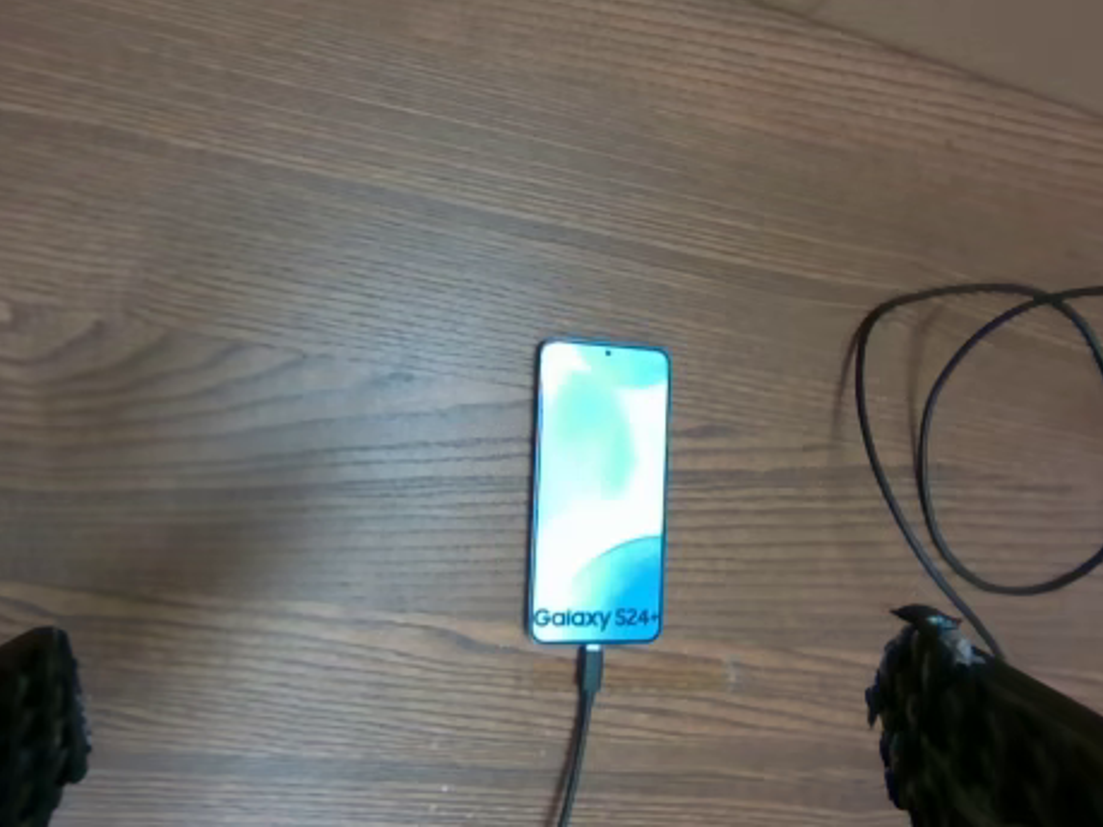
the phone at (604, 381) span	156 millimeters
